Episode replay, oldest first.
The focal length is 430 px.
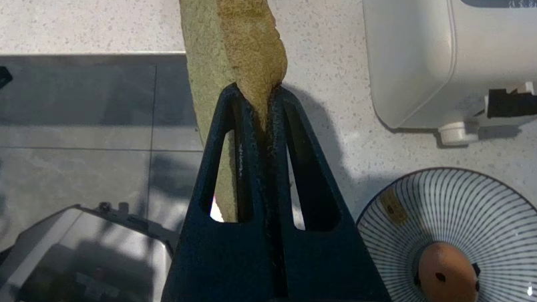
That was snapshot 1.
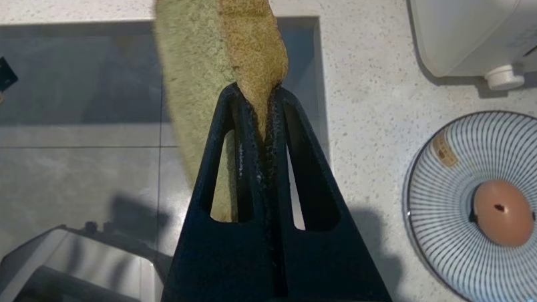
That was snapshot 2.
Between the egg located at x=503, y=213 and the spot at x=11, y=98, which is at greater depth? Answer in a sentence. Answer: The spot at x=11, y=98 is the farther one.
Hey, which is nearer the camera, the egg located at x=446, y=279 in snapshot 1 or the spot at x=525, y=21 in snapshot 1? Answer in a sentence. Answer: The spot at x=525, y=21 in snapshot 1 is the nearer one.
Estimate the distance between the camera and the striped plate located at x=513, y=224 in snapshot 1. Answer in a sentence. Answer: It's 16.2 inches away.
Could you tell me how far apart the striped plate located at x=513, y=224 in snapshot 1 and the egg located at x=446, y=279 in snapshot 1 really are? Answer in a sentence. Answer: It comes to 3.6 inches.
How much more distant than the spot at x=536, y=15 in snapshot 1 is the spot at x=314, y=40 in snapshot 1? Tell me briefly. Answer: Something like 6.4 inches.
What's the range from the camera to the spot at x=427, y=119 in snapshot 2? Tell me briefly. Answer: Estimated at 17.9 inches.
